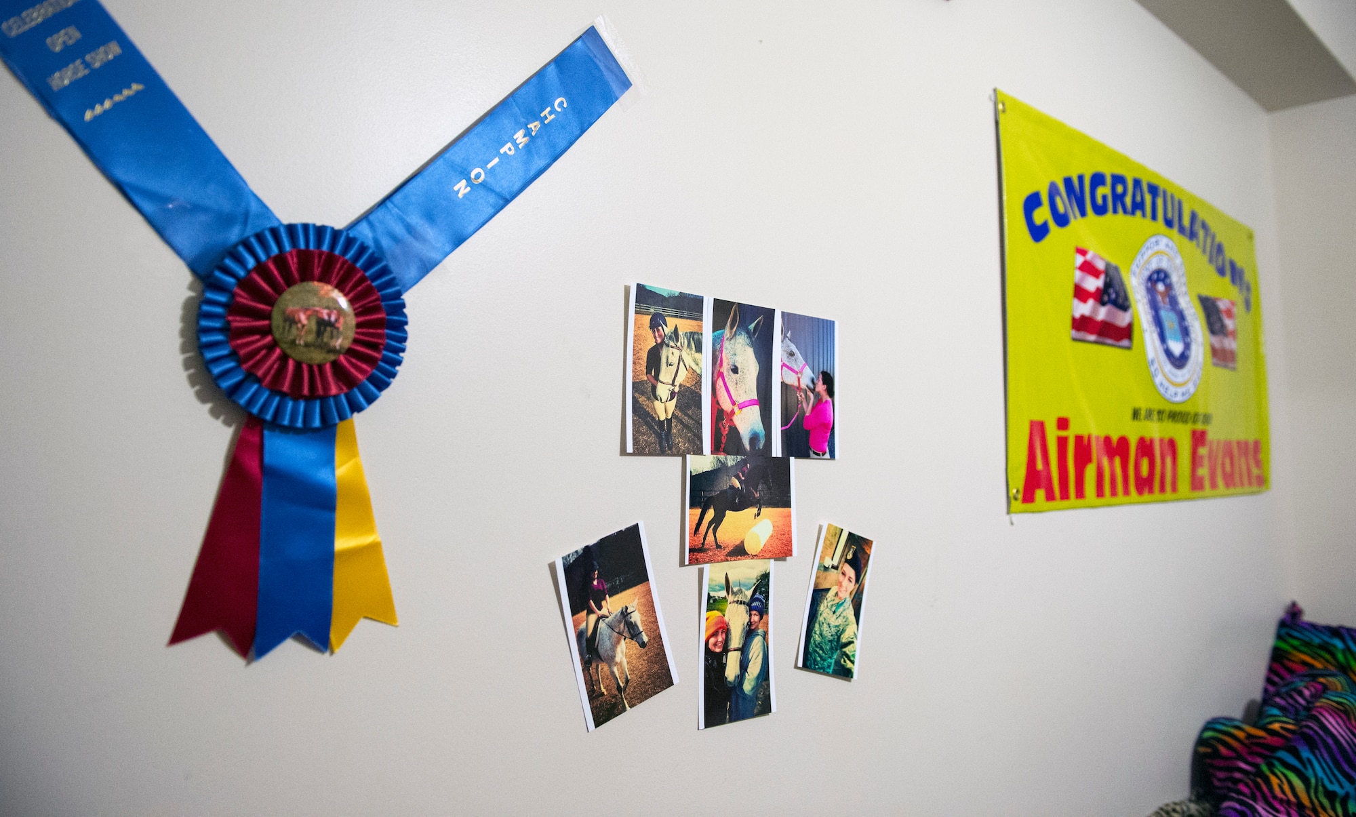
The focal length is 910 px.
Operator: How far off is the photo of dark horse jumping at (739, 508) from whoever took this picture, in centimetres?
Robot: 86.2 cm.
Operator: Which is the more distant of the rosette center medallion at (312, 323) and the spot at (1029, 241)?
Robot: The spot at (1029, 241).
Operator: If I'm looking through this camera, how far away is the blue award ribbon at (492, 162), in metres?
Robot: 0.734 m.
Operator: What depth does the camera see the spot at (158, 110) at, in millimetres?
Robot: 605 mm.
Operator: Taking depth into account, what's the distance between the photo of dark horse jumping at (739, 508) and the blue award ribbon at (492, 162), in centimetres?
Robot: 38.1 cm.
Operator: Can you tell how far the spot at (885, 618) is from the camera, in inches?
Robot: 38.9 in.
